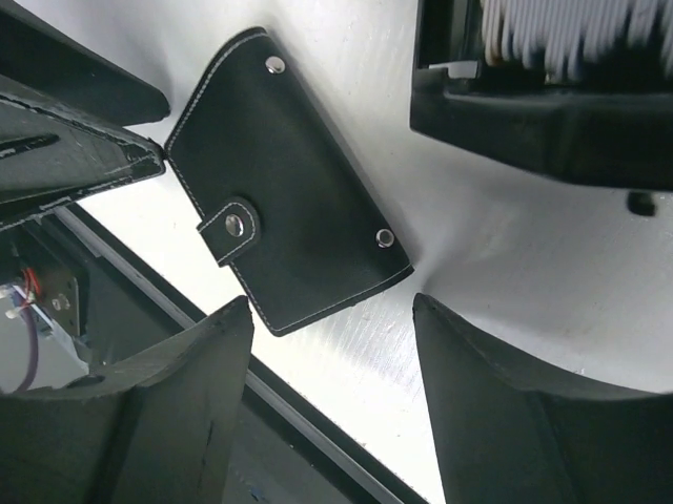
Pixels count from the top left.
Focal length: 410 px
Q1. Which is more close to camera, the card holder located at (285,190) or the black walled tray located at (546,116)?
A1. the black walled tray

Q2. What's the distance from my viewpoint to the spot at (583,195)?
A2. 116 millimetres

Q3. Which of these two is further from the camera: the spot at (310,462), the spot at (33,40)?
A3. the spot at (310,462)

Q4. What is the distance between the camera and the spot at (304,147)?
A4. 146 millimetres

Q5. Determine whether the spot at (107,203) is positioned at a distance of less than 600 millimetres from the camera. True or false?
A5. true

